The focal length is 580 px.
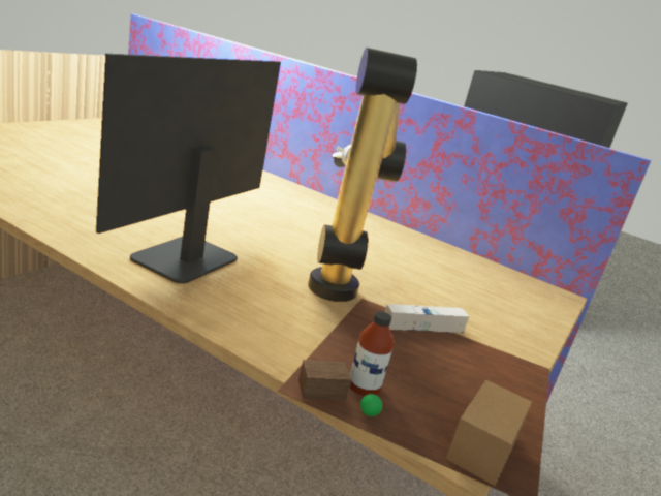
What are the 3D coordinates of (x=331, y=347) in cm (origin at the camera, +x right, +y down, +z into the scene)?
(0.1, 20.1, 116.4)

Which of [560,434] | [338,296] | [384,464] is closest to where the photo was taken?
[338,296]

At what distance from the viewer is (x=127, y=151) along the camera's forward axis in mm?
1099

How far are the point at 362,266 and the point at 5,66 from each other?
153.9 cm

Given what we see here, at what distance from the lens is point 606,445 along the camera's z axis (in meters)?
2.125

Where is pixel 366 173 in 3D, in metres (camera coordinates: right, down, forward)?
(0.076, -0.160, 1.236)

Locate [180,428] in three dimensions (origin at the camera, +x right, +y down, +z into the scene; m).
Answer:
(-0.457, 0.548, 1.760)

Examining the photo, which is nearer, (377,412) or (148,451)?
(377,412)

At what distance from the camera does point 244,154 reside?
1.445 meters

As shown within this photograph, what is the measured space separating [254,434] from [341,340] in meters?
0.763

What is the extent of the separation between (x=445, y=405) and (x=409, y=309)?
0.276 metres

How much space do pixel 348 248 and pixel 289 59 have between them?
99.8 cm

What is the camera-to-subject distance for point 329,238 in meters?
1.312

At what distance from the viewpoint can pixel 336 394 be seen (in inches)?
39.70

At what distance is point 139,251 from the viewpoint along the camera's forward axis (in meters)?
1.358

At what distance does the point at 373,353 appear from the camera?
1.007 meters

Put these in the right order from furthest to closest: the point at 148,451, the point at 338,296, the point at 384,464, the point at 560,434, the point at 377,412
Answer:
the point at 560,434 → the point at 384,464 → the point at 148,451 → the point at 338,296 → the point at 377,412

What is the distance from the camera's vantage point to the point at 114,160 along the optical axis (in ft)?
3.538

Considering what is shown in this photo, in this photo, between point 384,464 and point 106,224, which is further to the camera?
point 384,464

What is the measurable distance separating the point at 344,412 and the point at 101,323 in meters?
1.478

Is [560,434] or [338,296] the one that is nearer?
[338,296]

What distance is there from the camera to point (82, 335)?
2083 mm

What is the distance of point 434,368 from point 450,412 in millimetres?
137
